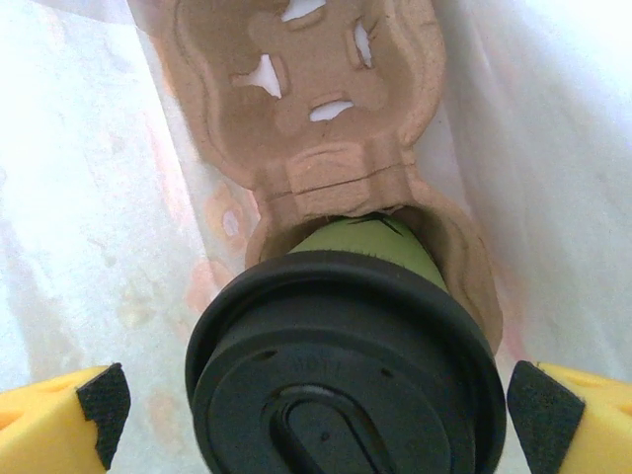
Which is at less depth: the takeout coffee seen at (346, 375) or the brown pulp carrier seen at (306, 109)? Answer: the takeout coffee
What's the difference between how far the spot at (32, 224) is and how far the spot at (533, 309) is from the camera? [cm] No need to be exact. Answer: 4 centimeters
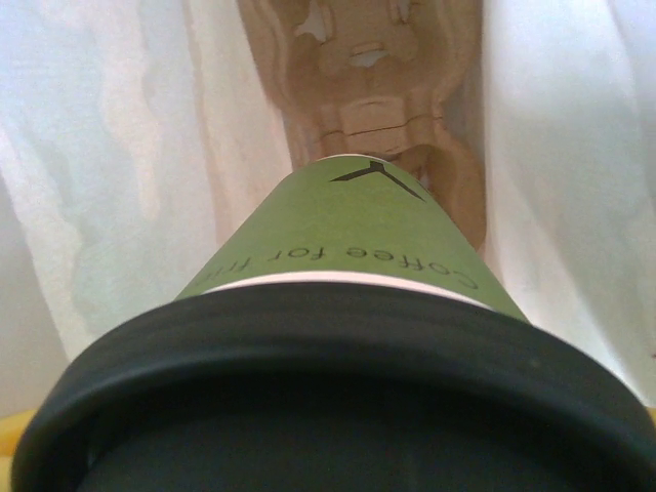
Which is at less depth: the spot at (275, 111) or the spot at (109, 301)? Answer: the spot at (275, 111)
